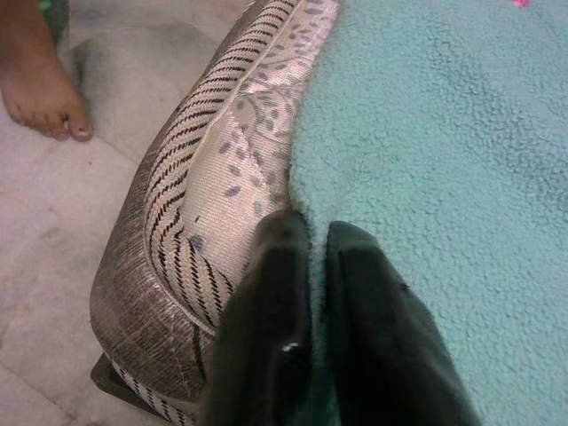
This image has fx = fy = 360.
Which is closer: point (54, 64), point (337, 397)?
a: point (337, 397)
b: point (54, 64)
a
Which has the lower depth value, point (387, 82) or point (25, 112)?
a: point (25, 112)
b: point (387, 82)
b
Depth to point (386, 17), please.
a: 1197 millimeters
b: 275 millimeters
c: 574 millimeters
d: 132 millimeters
d
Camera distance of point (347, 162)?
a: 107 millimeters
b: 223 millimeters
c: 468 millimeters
a
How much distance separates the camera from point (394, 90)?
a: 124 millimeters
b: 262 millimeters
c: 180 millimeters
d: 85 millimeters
a
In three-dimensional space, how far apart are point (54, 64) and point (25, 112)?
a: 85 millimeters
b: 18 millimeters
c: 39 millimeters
a
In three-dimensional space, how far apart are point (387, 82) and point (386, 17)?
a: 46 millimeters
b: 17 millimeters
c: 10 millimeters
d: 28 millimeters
d
